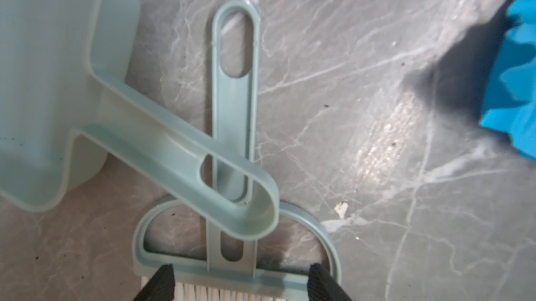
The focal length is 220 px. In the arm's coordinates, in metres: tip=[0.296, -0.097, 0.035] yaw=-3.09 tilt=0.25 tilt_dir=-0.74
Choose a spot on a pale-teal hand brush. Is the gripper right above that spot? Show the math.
Pale-teal hand brush: pixel (233, 110)
Going straight down, the gripper lands at: (247, 242)
Error right in the picture ≈ -0.007 m
Error up in the picture ≈ 0.063 m
Picture right, in the arm's axes = (cos(yaw), sin(yaw)) = (cos(-3.09), sin(-3.09)) = (-0.999, -0.052)
Picture up, in the arm's axes = (-sin(yaw), cos(yaw)) = (0.052, -0.999)
Move = error right × picture right + error up × picture up = -0.007 × (-0.999, -0.052) + 0.063 × (0.052, -0.999) = (0.010, -0.063) m
New position = tip + move = (0.296, -0.097) + (0.010, -0.063) = (0.306, -0.160) m
Length of the move = √(0.010² + (-0.063)²) = 0.064 m
Lined up (within 0.02 m)? 0.064 ≥ 0.02, so no
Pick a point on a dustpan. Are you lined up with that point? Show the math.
Dustpan: pixel (18, 75)
Going straight down, the gripper lands at: (247, 242)
Error right in the picture ≈ -0.114 m
Error up in the picture ≈ 0.078 m
Picture right, in the arm's axes = (cos(yaw), sin(yaw)) = (cos(-3.09), sin(-3.09)) = (-0.999, -0.052)
Picture up, in the arm's axes = (-sin(yaw), cos(yaw)) = (0.052, -0.999)
Move = error right × picture right + error up × picture up = -0.114 × (-0.999, -0.052) + 0.078 × (0.052, -0.999) = (0.118, -0.072) m
New position = tip + move = (0.296, -0.097) + (0.118, -0.072) = (0.414, -0.169) m
Length of the move = √(0.118² + (-0.072)²) = 0.138 m
Lined up (within 0.02 m)? 0.138 ≥ 0.02, so no
